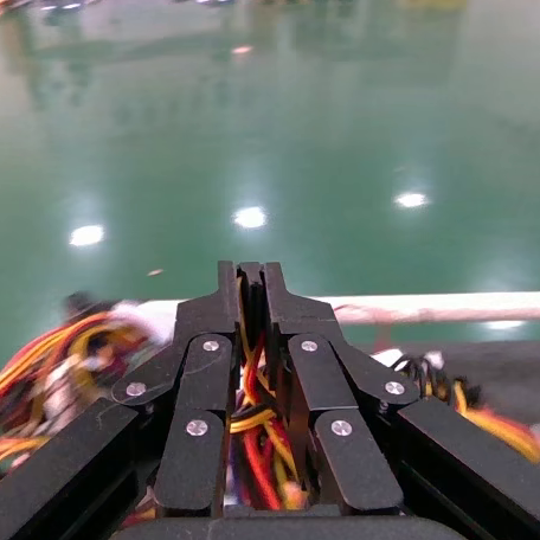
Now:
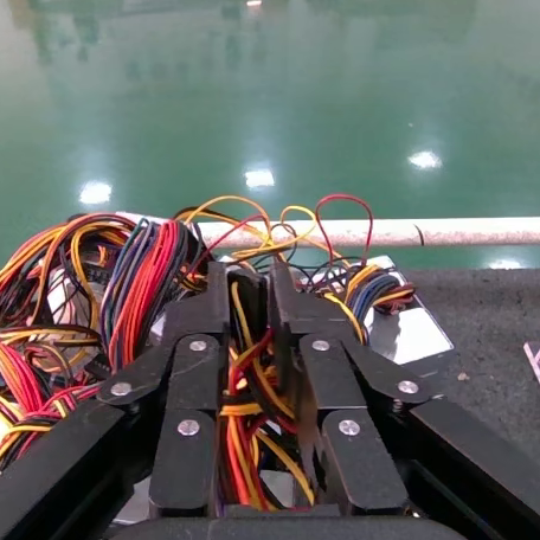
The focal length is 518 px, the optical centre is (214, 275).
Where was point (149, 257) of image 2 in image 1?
hidden
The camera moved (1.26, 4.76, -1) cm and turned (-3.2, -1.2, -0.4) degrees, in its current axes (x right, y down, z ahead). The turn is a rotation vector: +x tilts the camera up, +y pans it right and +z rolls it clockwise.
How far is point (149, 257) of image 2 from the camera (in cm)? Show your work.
Same point in image 1: hidden, so can't triangulate
Depth by eye ≈ 23.6 cm
